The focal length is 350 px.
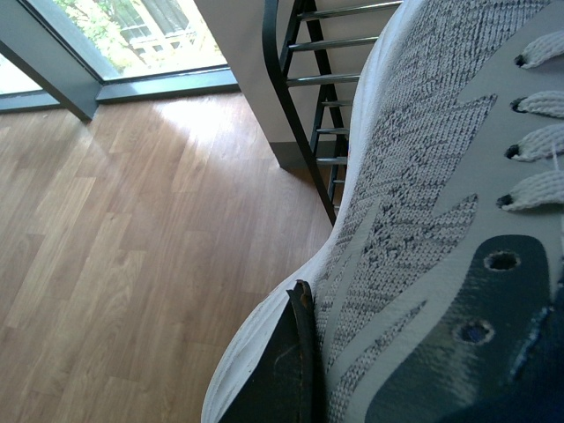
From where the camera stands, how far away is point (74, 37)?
1.221 metres

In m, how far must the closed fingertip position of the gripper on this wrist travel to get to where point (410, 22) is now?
0.097

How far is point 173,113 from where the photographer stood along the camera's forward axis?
114.9cm

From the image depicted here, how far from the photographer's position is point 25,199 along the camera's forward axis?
1.191 metres

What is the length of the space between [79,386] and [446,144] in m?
0.967

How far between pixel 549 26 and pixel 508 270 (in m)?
0.063

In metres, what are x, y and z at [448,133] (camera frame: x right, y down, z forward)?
(0.039, -0.019, 0.082)

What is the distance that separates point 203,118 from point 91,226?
46.5 centimetres

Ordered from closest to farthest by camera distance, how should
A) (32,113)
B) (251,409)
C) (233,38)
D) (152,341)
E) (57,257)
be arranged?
1. (251,409)
2. (233,38)
3. (152,341)
4. (57,257)
5. (32,113)

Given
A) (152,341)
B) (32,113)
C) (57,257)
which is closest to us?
(152,341)

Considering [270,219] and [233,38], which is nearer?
[233,38]

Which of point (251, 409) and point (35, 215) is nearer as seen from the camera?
point (251, 409)

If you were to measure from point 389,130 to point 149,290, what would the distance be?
2.839 feet

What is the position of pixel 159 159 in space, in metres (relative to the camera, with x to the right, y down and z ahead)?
(-0.369, -0.173, 1.069)

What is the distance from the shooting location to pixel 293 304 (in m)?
0.083

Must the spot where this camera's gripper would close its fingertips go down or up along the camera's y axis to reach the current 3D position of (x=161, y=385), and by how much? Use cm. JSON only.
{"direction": "down", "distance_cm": 33.6}

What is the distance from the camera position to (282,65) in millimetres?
354

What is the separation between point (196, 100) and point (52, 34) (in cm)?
55.5

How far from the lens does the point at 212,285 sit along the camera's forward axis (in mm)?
811

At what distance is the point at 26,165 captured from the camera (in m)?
1.290

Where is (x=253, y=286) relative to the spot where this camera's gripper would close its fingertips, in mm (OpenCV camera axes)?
(-70, 135, 675)

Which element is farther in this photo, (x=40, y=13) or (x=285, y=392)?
(x=40, y=13)

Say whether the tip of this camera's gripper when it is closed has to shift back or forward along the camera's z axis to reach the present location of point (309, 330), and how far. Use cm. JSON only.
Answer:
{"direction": "back", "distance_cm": 2.6}

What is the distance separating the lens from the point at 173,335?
0.783 m

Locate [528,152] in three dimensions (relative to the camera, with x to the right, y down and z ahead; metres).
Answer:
(0.049, -0.012, 0.069)

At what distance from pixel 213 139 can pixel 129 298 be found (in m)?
0.491

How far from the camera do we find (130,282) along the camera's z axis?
0.891 m
